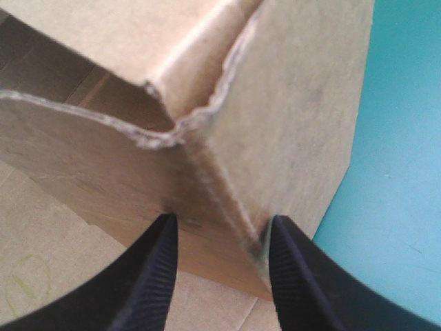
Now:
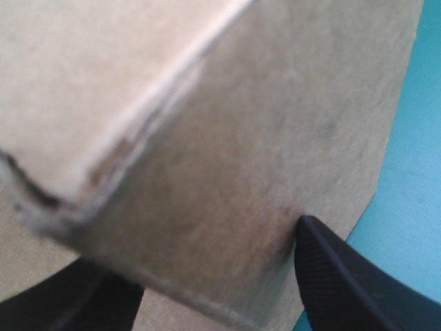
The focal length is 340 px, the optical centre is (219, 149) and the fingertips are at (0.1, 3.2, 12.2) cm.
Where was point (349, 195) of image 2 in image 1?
[331, 161]
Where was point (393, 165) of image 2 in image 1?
[363, 139]
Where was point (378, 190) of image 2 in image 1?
[352, 162]
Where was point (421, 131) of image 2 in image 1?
[382, 109]
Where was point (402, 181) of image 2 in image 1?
[371, 154]
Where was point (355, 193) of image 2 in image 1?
[335, 160]
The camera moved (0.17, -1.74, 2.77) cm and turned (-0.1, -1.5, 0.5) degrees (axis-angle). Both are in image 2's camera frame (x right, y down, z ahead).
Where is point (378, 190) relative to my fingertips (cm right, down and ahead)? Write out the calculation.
In image 1: (352, 162)
Lens distortion: small
Corrected for the turn = (352, 162) rotated by (0.1, 1.5, -0.5) degrees = (362, 160)
Disparity in y = 160 − 190 = -30 px
Pixels from centre = 160 − 149 = 11 px
Depth = (focal length × move down − pixels from centre × move ahead) / disparity = (340 × (-1.74) − 11 × 2.77) / (-30) = (-591.6 − 30.47) / (-30) = -622.07 / (-30) = 20.7 cm
Right of the camera = (x − centre x) × depth / focal length = (378 − 219) × 20.7 / 340 = 9.7 cm
Down from the camera = (y − centre y) × depth / focal length = (190 − 149) × 20.7 / 340 = 2.5 cm
From the fingertips = (right, down, depth) − fingertips = (9.7, 2.5, 20.7) − (0.1, 3.2, 12.2) = (9.6, -0.7, 8.5) cm
Between the fingers? no
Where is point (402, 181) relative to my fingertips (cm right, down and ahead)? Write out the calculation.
In image 1: (371, 154)
Lens distortion: small
Corrected for the turn = (371, 154) rotated by (0.1, 1.5, -0.5) degrees = (382, 152)
Disparity in y = 152 − 181 = -29 px
Pixels from centre = 152 − 149 = 3 px
Depth = (focal length × move down − pixels from centre × move ahead) / disparity = (340 × (-1.74) − 3 × 2.77) / (-29) = (-591.6 − 8.31) / (-29) = -599.91 / (-29) = 20.7 cm
Right of the camera = (x − centre x) × depth / focal length = (402 − 219) × 20.7 / 340 = 11.1 cm
Down from the camera = (y − centre y) × depth / focal length = (181 − 149) × 20.7 / 340 = 1.9 cm
From the fingertips = (right, down, depth) − fingertips = (11.1, 1.9, 20.7) − (0.1, 3.2, 12.2) = (11.0, -1.3, 8.5) cm
Between the fingers? no
